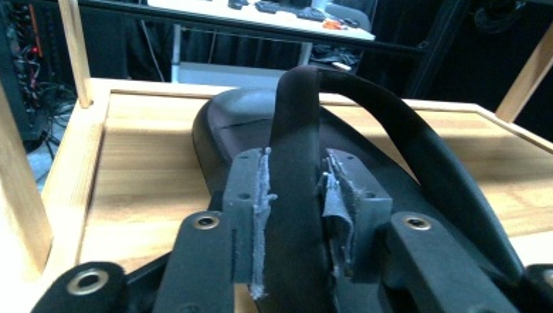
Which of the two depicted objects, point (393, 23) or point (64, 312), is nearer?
point (64, 312)

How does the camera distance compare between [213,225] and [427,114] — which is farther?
[427,114]

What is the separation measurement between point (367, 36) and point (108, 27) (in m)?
1.209

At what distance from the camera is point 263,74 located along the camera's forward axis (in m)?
1.839

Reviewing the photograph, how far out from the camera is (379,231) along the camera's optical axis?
79 millimetres

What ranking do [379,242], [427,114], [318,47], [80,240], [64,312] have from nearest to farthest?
[64,312] < [379,242] < [80,240] < [427,114] < [318,47]

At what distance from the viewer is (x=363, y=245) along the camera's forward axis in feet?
0.260

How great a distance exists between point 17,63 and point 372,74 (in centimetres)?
163.0

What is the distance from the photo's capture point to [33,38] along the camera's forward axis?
4.991 ft

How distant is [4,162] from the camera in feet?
0.281

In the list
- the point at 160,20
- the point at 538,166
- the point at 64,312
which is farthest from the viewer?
the point at 160,20

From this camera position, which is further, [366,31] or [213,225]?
[366,31]

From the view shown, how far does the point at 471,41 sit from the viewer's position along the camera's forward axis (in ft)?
4.283

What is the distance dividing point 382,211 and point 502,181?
24.0cm

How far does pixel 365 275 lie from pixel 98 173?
0.144 metres

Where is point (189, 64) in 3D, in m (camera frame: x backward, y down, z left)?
(-1.722, -0.519, 0.492)

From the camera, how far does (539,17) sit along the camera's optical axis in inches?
44.08

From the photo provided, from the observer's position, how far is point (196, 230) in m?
0.067

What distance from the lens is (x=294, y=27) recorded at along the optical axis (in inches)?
48.98

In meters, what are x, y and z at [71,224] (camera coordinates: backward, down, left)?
(-0.126, 0.029, 0.086)

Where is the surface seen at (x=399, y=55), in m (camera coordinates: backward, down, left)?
(-1.416, -0.458, -0.556)

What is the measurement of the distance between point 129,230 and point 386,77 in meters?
1.662

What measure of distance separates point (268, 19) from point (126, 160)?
4.088 feet
